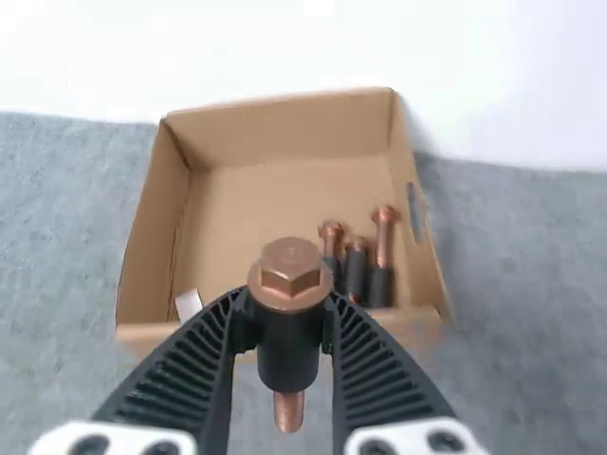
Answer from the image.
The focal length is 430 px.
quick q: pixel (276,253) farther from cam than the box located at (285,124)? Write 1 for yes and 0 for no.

0

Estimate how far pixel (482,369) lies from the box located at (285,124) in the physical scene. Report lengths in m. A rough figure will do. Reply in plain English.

The distance separating the box located at (285,124) and pixel (482,369) is roughly 0.24 metres.

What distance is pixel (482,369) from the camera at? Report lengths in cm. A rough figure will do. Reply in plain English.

Seen from the camera, pixel (482,369) lies at a depth of 28 centimetres.

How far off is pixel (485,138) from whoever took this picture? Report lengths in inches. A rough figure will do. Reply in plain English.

The distance between the lens and pixel (485,138) is 14 inches.

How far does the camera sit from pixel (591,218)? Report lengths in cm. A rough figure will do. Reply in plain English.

The depth of pixel (591,218) is 34 centimetres.

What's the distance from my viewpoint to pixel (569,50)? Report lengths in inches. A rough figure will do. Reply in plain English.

Pixel (569,50) is at a depth of 11 inches.

